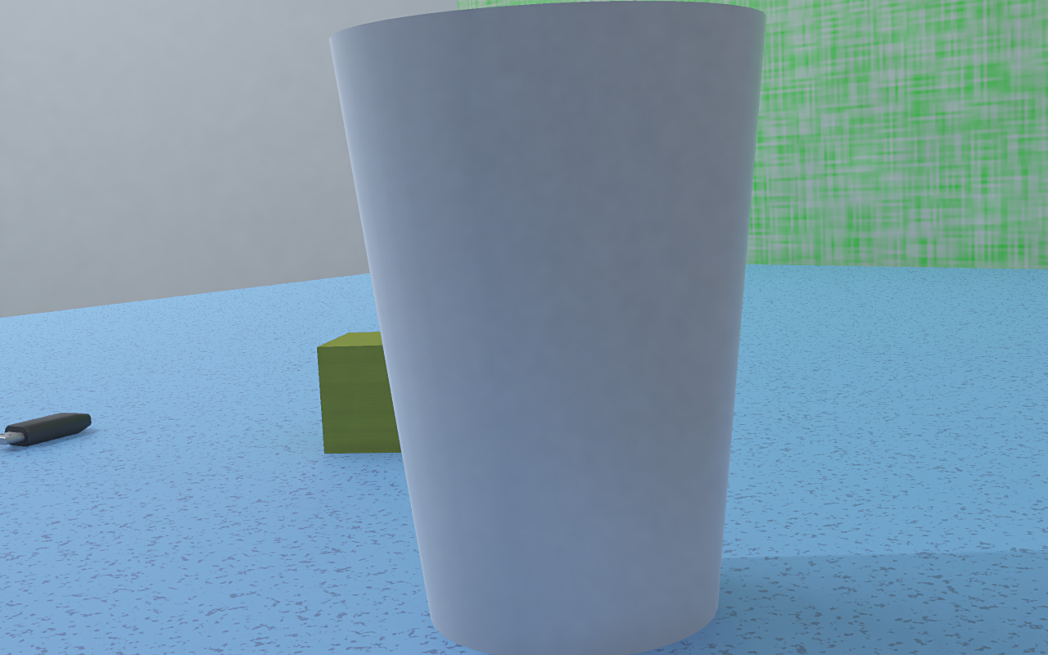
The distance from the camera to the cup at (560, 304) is 19.2cm.
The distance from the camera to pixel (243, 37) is 282.8cm.
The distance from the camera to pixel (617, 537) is 20.1cm.
